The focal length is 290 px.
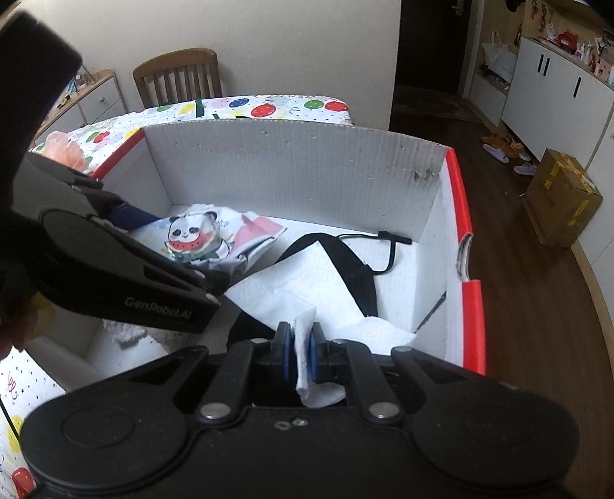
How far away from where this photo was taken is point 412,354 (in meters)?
0.093

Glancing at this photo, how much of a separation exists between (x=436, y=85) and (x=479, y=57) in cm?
56.6

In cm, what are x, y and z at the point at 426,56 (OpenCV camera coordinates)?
(114.3, -186.9, 191.1)

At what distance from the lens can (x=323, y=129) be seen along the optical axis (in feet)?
0.618

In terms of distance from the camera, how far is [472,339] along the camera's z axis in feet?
0.306

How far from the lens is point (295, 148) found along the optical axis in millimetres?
207

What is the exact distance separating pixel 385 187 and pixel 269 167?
96 millimetres

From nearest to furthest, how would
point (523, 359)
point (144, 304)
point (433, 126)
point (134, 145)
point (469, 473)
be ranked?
point (469, 473), point (144, 304), point (134, 145), point (523, 359), point (433, 126)

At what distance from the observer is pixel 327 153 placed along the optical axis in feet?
0.666

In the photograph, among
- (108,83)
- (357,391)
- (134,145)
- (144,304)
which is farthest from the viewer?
(108,83)

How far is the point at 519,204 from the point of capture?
1287 millimetres

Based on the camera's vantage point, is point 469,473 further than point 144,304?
No

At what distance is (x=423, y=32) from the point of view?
1724mm

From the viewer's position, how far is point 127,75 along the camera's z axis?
91.4cm

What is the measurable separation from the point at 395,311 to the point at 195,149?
0.709 feet

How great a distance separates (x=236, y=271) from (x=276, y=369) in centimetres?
9.5

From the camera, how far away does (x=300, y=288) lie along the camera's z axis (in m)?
0.172

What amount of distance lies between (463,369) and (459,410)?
0.026m

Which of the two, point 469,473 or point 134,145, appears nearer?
point 469,473

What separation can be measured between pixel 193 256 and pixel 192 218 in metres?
0.032

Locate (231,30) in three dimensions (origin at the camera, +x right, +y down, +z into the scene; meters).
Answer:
(-0.270, -0.899, 0.813)

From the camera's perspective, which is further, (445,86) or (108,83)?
(445,86)

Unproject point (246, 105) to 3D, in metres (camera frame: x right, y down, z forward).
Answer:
(-0.096, -0.276, 0.446)
